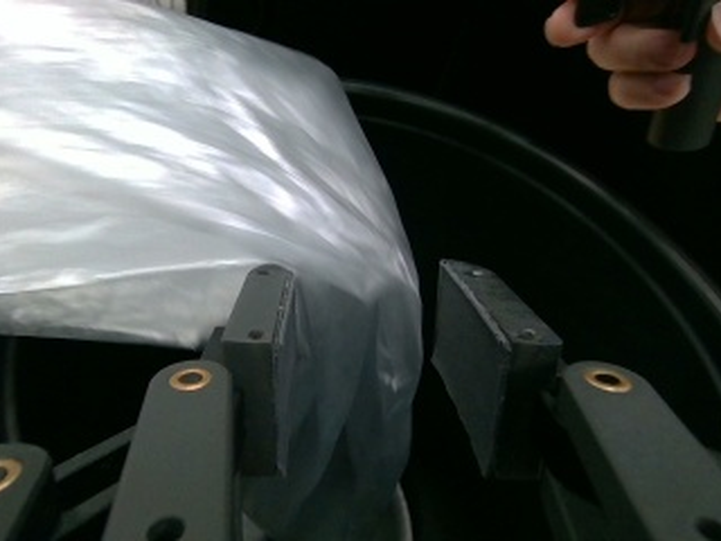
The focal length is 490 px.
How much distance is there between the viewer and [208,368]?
0.069 m

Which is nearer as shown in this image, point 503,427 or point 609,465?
point 609,465

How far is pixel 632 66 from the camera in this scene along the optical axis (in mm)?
219

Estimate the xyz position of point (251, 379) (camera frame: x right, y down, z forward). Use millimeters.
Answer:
(-17, 16, 73)

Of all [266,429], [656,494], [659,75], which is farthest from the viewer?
[659,75]

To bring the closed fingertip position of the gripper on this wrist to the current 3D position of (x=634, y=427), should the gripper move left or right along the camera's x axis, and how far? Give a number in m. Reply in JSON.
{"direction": "right", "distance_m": 0.031}

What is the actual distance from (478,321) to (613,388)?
24 mm

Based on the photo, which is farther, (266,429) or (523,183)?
(523,183)

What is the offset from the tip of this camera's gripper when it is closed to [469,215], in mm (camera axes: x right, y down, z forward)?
(55, -36, 150)

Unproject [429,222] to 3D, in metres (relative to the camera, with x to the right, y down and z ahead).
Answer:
(0.037, -0.027, 0.272)

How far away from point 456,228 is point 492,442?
0.644 feet

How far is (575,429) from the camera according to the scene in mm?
64

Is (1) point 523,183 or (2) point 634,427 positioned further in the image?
(1) point 523,183

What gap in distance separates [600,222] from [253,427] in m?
0.204

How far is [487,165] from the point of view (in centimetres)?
25.0

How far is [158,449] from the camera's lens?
0.177 feet

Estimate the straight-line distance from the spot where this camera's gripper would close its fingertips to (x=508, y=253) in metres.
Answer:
0.163

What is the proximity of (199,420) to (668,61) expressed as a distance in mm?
236

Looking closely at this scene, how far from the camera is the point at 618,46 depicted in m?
0.217

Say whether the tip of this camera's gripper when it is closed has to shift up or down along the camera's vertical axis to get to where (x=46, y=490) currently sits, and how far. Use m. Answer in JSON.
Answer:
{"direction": "down", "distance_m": 0.018}

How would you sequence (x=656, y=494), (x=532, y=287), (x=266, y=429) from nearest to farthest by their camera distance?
1. (x=656, y=494)
2. (x=266, y=429)
3. (x=532, y=287)

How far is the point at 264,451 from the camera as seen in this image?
0.077 meters

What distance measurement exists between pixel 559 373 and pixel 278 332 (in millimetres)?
43

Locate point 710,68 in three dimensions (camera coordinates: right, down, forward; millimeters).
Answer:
(147, -85, 216)

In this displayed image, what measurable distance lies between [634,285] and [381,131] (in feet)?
0.445

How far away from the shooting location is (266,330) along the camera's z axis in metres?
0.075

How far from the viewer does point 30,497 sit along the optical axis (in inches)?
1.90
